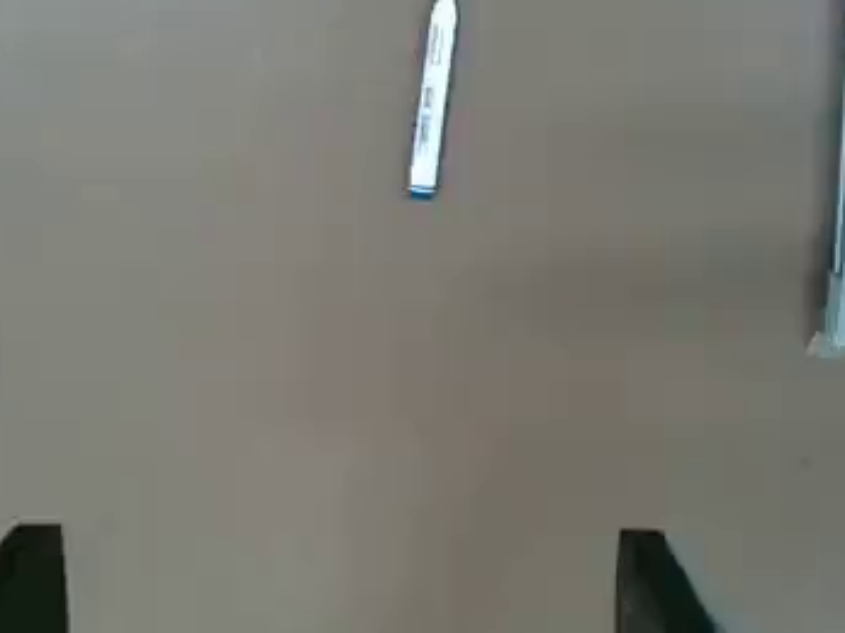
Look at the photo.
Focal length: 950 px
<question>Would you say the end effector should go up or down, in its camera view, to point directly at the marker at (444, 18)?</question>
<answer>up</answer>
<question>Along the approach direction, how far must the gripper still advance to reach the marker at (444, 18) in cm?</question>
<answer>42.3</answer>
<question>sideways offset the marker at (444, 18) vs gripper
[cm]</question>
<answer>right: 2.9</answer>
